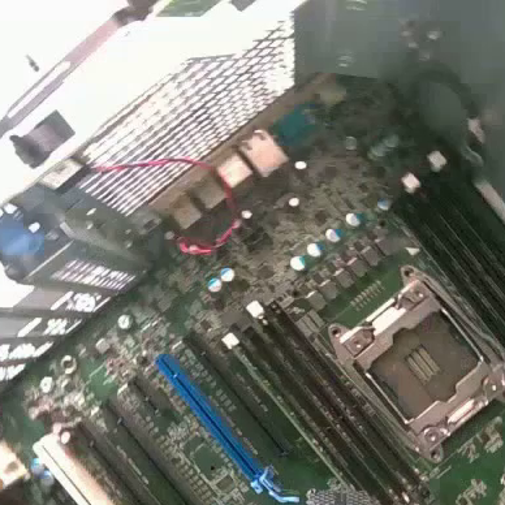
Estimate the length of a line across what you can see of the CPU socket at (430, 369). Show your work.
Physical size ≈ 8.7 cm
Endpoints: (380, 307), (469, 418)
Apparent size = √((469 − 380)² + (418 − 307)²) = 142 px
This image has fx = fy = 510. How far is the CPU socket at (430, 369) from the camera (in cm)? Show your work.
Distance from the camera = focal length × physical size / apparent size = 510 × 8.7 / 142 = 31.2 cm
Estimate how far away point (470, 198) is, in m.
0.314
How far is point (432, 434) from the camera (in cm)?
31.4
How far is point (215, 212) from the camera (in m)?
0.311
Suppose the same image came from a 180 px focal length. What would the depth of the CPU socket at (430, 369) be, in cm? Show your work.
Distance from the camera = focal length × physical size / apparent size = 180 × 8.7 / 142 = 11.0 cm
